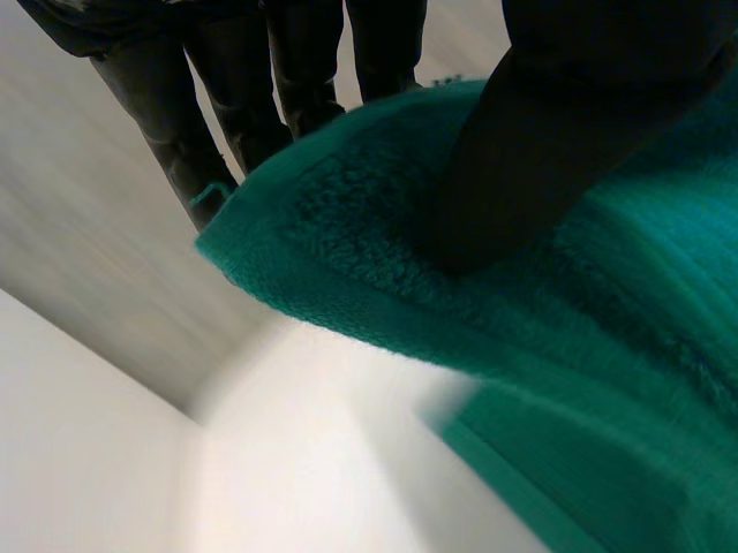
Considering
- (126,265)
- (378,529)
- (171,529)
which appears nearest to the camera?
(378,529)

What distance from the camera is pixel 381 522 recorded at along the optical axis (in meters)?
0.296

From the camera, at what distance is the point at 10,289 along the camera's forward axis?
529 millimetres

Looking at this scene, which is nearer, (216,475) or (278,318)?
(216,475)

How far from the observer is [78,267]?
54.2 cm

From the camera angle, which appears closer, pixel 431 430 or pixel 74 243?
pixel 431 430

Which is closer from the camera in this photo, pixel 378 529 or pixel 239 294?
pixel 378 529

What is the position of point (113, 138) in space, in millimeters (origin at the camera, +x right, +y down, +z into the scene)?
(-294, -162, 514)

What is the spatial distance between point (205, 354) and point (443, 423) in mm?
409

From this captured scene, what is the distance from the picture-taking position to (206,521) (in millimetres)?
407

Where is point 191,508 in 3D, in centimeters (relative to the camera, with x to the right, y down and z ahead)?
(-17.3, 22.2, 43.5)

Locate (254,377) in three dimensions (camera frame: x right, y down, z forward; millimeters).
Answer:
(-140, 118, 548)

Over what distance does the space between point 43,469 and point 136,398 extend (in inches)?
6.97

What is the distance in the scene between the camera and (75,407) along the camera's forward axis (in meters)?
0.475

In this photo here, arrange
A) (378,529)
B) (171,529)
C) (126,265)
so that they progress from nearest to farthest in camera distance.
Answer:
1. (378,529)
2. (171,529)
3. (126,265)

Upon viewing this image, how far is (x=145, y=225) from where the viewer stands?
551mm

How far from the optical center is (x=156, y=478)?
476mm

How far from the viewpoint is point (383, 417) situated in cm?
36.1

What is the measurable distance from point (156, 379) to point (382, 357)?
0.366 metres

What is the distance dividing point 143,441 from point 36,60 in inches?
16.83

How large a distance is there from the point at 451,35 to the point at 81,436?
644 mm

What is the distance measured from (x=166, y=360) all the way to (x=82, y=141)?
0.288m

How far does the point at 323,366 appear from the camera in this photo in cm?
46.1
